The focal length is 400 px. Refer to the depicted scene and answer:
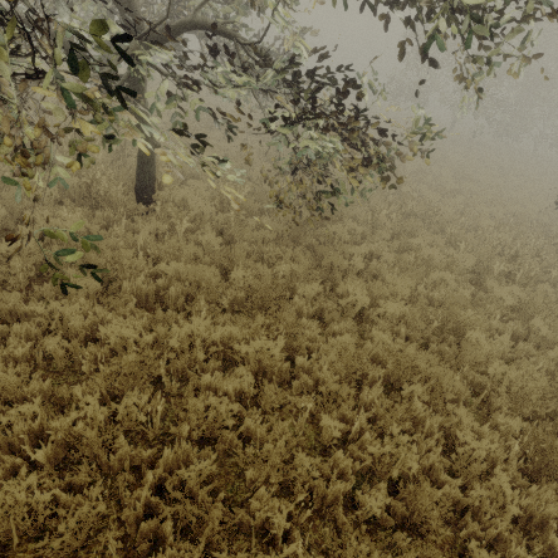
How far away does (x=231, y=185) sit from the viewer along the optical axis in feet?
35.5

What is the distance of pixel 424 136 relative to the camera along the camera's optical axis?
7.18 m

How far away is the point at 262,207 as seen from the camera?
34.7 feet

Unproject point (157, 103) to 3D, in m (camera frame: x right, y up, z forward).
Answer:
(-1.76, 2.54, 6.41)

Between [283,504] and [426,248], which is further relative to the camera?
[426,248]

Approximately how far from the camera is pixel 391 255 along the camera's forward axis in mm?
9120

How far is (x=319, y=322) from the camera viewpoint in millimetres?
6845

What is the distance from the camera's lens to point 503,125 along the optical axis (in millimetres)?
34410

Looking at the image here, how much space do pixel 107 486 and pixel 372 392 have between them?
10.4ft

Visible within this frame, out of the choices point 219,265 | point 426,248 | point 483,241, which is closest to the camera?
point 219,265

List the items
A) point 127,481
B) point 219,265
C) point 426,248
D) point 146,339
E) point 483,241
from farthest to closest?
point 483,241 → point 426,248 → point 219,265 → point 146,339 → point 127,481

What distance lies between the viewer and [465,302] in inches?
294

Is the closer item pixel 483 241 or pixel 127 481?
pixel 127 481

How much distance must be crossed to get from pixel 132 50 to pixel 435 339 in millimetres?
6104

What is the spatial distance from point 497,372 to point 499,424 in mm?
992

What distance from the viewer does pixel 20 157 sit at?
3452 mm

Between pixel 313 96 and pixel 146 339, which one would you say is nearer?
pixel 146 339

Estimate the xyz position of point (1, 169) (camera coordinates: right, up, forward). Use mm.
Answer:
(-5047, 1954, 8036)

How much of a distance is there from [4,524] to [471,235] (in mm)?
12071

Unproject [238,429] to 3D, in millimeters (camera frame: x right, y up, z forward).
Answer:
(-465, -1761, 4559)

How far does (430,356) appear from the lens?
5.77 meters
